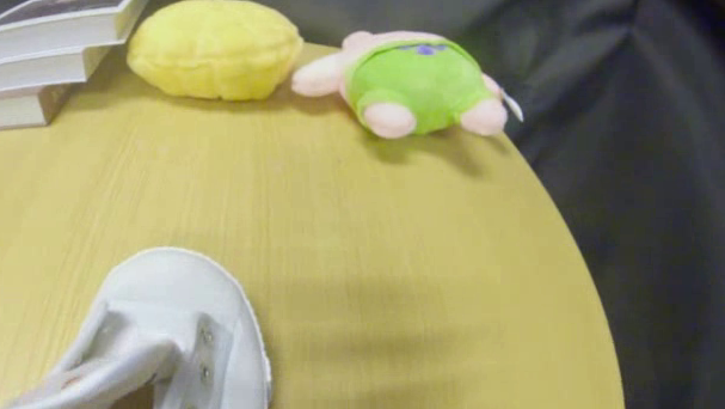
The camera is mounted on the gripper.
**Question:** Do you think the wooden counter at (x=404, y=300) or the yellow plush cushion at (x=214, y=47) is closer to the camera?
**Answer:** the wooden counter

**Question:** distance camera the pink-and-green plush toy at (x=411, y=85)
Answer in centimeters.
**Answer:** 33.6 centimeters

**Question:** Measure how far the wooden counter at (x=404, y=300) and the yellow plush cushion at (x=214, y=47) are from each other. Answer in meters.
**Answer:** 0.277 meters

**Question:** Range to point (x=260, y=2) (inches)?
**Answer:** 24.9 inches

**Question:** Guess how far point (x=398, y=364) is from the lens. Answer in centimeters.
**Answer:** 21.0 centimeters

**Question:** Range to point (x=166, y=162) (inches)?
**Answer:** 11.0 inches

